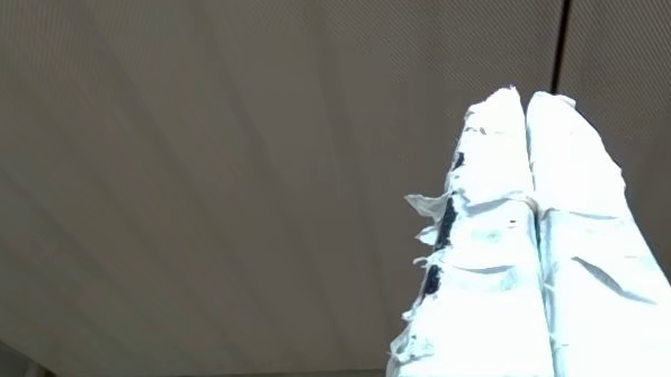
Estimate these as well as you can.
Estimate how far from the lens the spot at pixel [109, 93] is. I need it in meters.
0.348
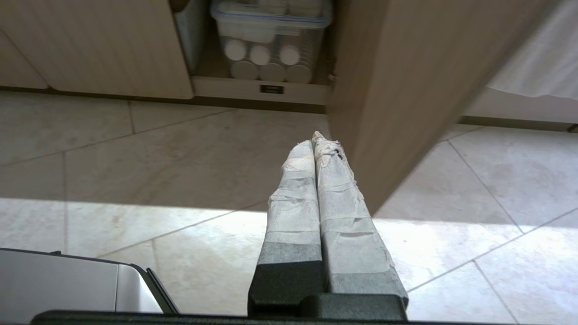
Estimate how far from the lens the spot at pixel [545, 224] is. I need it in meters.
0.819
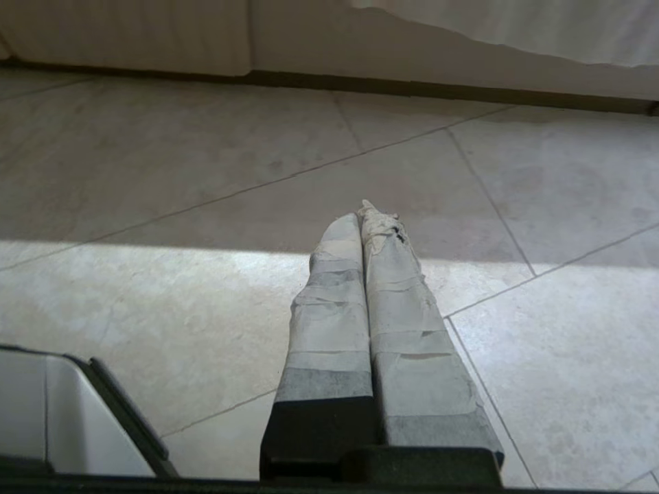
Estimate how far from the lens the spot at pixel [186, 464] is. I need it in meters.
0.619
